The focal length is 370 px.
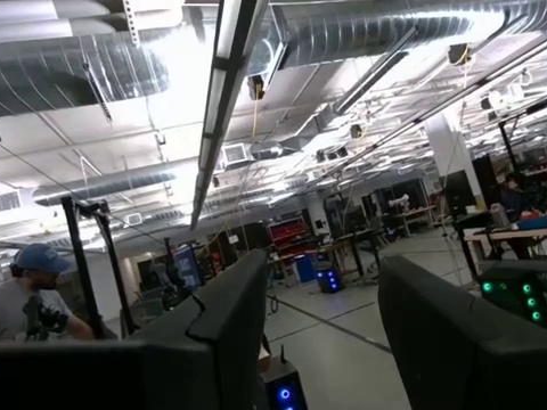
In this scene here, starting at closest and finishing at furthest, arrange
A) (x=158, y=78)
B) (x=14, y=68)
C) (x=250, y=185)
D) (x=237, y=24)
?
(x=237, y=24), (x=14, y=68), (x=158, y=78), (x=250, y=185)

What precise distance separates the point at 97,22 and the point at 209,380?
7.484 feet

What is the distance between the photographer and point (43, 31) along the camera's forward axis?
6.167 feet

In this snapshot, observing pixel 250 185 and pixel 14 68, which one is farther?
pixel 250 185

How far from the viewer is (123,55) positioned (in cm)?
225.0

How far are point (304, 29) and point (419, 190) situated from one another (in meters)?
4.393

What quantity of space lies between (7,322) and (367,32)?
286.9 centimetres

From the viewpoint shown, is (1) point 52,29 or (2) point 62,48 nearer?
(1) point 52,29

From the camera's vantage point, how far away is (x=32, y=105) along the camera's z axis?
238.7cm

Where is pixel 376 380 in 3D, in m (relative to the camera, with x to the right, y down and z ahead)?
(0.871, 1.483, 3.081)

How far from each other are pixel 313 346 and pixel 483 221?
2.330 m

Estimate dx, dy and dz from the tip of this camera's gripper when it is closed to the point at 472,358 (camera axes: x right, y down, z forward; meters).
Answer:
(0.017, 0.007, -0.050)

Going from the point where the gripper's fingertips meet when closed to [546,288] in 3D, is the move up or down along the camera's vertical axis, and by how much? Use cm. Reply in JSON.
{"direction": "down", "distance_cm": 75.7}

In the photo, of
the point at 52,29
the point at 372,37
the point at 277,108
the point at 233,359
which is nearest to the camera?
the point at 233,359

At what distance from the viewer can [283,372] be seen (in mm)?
2543

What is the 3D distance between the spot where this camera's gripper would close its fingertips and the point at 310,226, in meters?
6.353

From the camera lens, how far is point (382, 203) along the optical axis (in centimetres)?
627.9

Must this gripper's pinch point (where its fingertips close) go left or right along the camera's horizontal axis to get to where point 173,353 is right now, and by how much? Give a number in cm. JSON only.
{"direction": "left", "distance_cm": 2.8}

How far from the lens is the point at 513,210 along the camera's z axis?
3355mm

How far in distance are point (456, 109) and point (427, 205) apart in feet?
5.458

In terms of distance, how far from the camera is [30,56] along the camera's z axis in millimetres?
2115

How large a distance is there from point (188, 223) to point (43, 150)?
2.337 meters

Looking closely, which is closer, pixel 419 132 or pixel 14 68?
pixel 14 68

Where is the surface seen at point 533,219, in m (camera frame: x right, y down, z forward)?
(2.214, 0.121, 3.024)

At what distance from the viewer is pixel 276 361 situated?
283.6cm

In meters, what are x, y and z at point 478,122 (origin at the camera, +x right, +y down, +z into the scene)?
(2.839, -1.147, 4.973)

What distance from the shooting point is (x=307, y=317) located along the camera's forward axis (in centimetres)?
552.2
